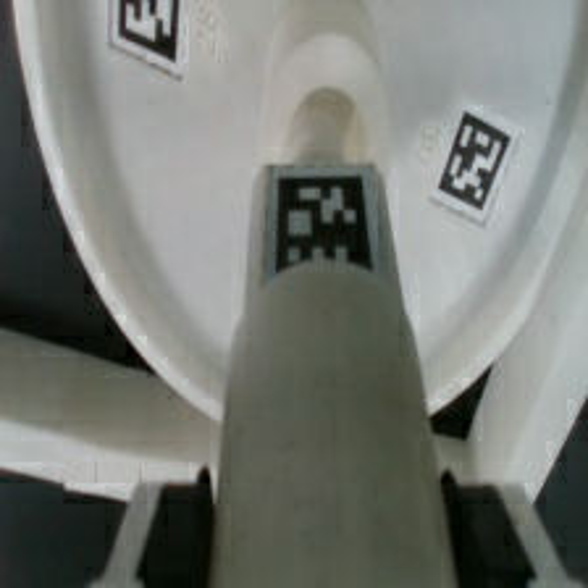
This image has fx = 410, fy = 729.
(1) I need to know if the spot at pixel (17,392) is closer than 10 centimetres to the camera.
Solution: No.
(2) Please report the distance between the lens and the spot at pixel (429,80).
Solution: About 15.4 centimetres.
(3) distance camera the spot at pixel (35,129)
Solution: About 16.4 centimetres.
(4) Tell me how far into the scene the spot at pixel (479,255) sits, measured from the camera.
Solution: About 18.1 centimetres.
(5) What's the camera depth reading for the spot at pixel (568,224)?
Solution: About 16.2 centimetres.
